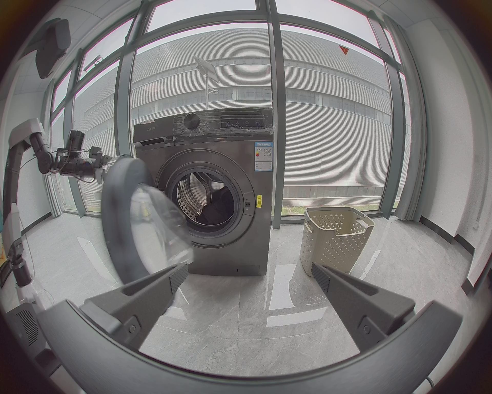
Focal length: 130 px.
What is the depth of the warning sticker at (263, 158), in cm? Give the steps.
Actual span ≈ 11.0 cm
Edges: (263, 141), (263, 171)
Span in pixels = 171 - 141 = 30 px
Distance from the camera = focal length * actual span / span in pixels = 130 * 11.0 / 30 = 47.7 cm
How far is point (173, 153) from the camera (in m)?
0.47
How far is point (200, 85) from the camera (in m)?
0.90
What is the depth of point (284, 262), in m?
0.80
